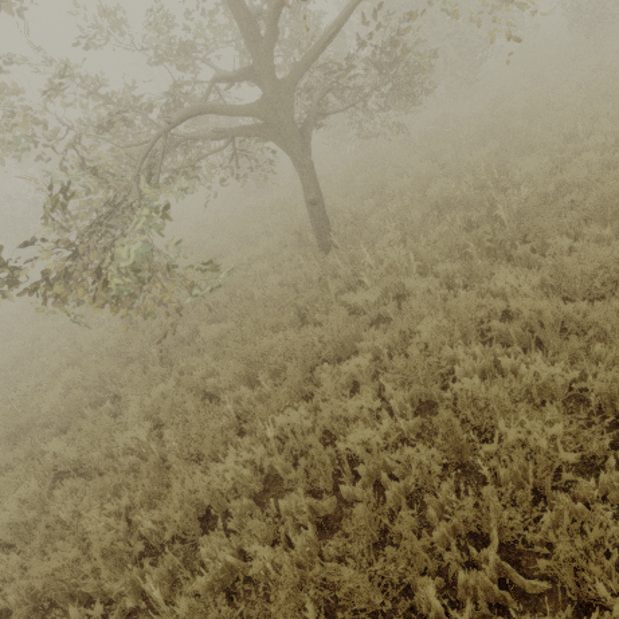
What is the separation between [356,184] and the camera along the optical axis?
12.2m

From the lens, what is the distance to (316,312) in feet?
23.5

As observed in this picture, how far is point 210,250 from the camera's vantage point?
11792 millimetres

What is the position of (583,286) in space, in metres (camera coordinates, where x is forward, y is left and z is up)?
(5.34, -3.28, 0.29)

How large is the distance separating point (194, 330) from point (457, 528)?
6.35m

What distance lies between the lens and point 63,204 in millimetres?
5884

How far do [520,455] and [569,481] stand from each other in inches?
21.5

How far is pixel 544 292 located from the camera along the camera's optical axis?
5.88m

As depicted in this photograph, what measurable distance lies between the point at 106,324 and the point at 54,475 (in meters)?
5.11

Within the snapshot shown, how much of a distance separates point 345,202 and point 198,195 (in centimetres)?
1237

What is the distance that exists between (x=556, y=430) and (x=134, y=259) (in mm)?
4959

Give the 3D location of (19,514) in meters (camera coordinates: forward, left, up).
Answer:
(5.44, 3.76, -2.65)

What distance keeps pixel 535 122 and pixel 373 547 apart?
35.1 ft

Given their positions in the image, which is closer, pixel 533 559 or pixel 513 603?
pixel 513 603

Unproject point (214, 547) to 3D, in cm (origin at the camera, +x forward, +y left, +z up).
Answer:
(418, 93, -229)

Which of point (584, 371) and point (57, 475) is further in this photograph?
point (57, 475)

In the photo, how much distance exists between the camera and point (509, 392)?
14.2 feet

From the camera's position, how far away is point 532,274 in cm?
583

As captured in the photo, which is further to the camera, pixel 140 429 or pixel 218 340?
pixel 218 340

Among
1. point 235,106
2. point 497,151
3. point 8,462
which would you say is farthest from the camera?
point 497,151

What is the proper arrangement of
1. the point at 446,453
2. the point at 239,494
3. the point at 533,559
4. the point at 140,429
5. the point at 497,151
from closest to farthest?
1. the point at 533,559
2. the point at 446,453
3. the point at 239,494
4. the point at 140,429
5. the point at 497,151

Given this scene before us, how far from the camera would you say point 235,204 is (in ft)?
53.6

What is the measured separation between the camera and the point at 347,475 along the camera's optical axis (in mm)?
4691
